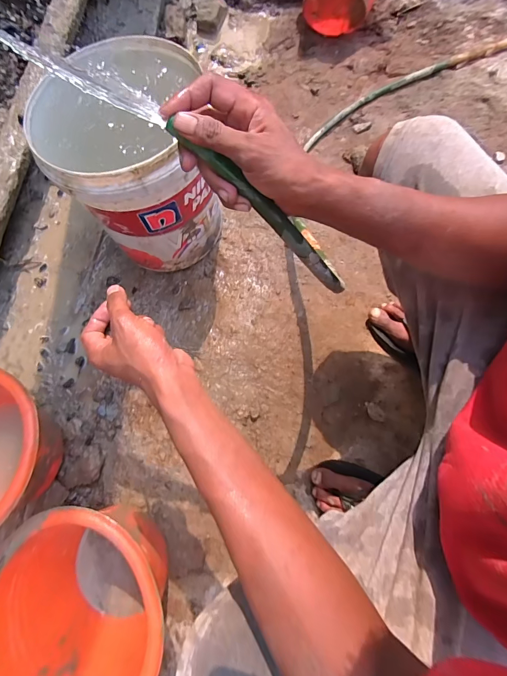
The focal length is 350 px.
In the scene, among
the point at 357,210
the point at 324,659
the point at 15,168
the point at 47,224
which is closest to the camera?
the point at 324,659

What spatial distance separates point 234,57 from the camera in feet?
3.204

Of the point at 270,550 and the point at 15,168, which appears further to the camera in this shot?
the point at 15,168

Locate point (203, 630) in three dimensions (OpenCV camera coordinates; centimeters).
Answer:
(-4.6, 22.5, 31.5)

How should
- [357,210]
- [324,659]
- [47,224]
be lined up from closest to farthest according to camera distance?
[324,659]
[357,210]
[47,224]

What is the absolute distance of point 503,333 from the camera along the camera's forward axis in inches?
16.72

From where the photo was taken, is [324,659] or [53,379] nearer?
[324,659]

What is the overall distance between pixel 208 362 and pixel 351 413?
292mm

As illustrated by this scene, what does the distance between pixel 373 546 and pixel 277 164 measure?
362 millimetres

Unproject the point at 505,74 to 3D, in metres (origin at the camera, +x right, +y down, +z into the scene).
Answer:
(0.641, -0.697, 0.894)

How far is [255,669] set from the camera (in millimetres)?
296

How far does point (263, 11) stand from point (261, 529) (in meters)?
1.435

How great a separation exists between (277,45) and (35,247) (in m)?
0.953

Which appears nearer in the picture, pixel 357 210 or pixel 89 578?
pixel 357 210

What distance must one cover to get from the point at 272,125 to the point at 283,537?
317 millimetres

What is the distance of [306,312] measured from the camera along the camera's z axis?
76.5 cm

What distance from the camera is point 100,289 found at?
31.07 inches

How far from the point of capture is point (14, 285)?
0.776m

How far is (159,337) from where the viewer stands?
33.4cm

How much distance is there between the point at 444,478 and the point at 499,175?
0.316 meters

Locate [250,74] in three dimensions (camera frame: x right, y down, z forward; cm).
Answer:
(-1.5, -82.6, 97.0)

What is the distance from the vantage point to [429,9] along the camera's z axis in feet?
3.432

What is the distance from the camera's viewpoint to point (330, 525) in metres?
0.408
